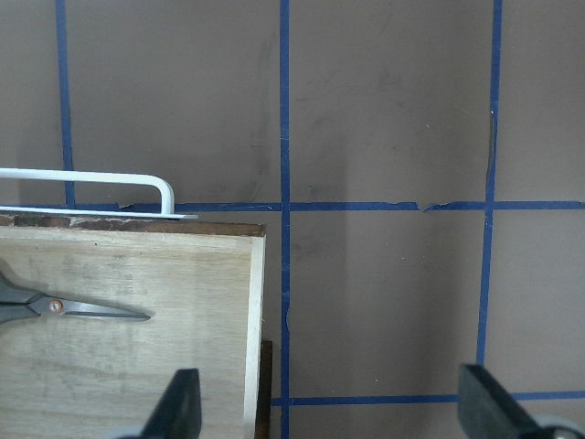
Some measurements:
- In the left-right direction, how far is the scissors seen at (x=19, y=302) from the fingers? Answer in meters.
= left 0.24
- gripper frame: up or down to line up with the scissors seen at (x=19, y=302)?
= down
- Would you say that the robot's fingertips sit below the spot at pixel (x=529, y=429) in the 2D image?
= no
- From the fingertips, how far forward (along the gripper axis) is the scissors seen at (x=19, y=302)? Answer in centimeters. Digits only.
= 19
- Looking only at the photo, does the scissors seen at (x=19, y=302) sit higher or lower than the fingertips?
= higher
